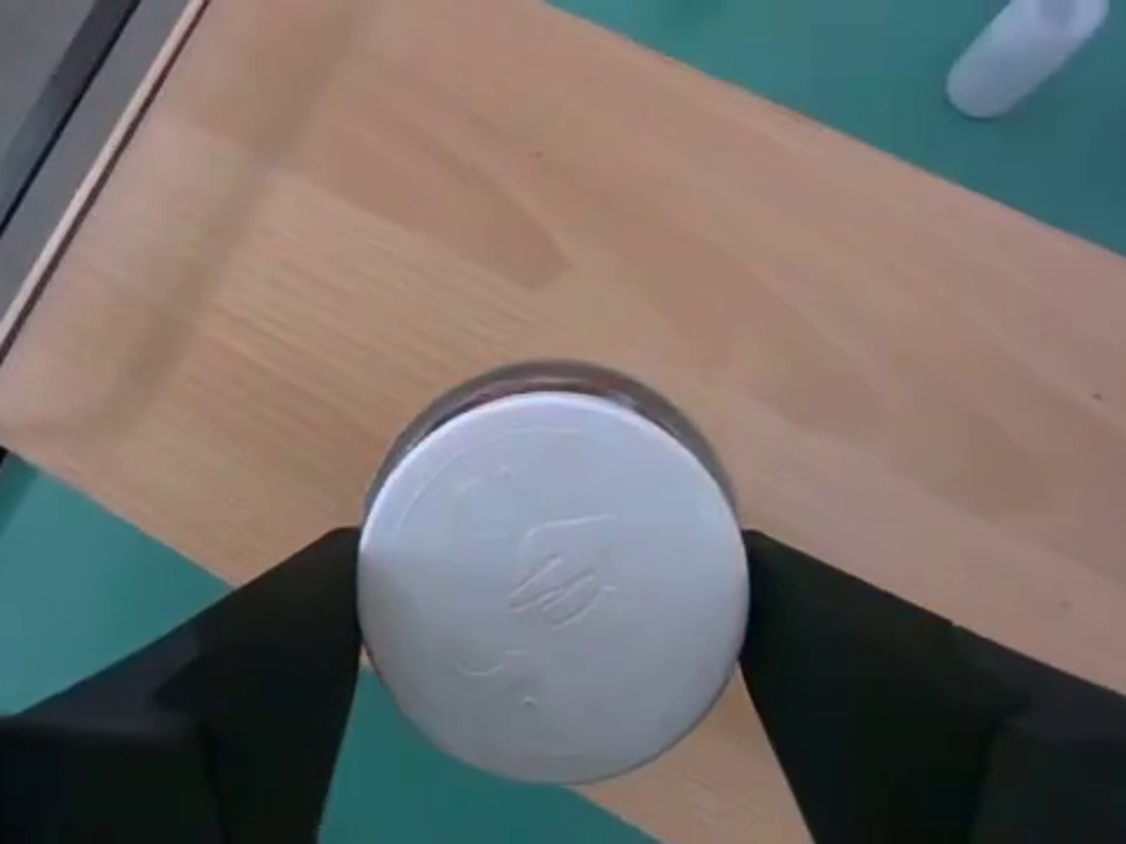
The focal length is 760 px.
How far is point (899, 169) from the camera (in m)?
0.208
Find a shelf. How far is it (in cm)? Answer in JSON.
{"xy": [848, 378], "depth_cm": 20.5}
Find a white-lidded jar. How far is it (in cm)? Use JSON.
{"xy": [554, 615], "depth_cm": 9.4}
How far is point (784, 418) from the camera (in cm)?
20.5
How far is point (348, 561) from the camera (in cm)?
9.5
